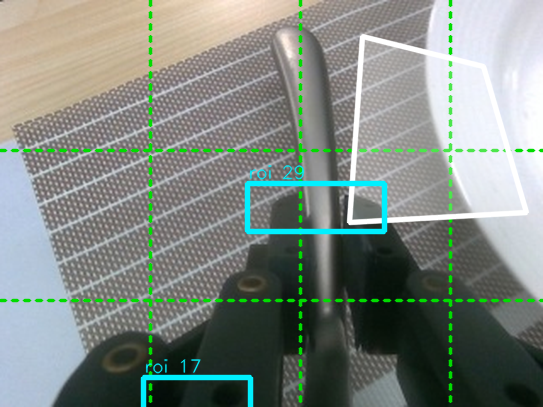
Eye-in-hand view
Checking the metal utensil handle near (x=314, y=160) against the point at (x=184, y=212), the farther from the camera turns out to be the point at (x=184, y=212).
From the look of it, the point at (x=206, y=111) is 6.1 inches from the camera.
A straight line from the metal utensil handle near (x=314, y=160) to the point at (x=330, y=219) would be 0.6 inches long.
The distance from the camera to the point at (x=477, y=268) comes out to 5.3 inches.
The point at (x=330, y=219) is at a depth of 3.8 inches.
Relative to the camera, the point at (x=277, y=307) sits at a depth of 2.6 inches.
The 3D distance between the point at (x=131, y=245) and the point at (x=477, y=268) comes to 5.1 inches.
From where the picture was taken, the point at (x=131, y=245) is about 5.5 inches away.
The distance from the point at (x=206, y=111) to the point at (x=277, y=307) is 4.3 inches.
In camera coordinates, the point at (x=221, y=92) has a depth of 6.2 inches.
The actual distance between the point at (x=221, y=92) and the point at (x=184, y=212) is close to 2.1 inches.
